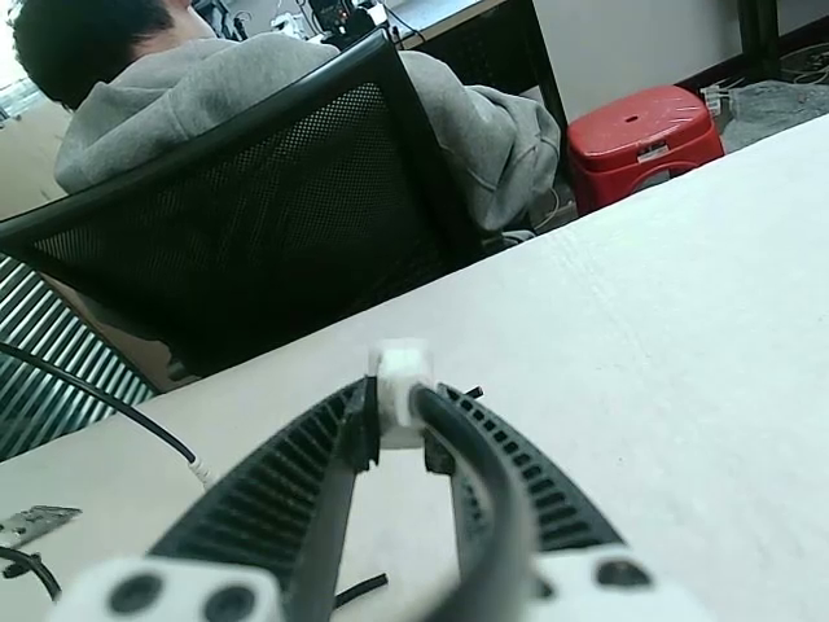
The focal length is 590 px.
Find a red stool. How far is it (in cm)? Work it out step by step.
Pixel: (648, 136)
Endpoints: (570, 170), (708, 111)
Apparent size = √((708 − 570)² + (170 − 111)²) = 150 px
Physical size ≈ 22.8 cm
Depth = focal length × physical size ÷ apparent size = 590 × 22.8 ÷ 150 = 89.7 cm
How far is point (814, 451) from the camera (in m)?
0.255
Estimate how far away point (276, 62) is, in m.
0.499
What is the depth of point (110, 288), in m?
0.580
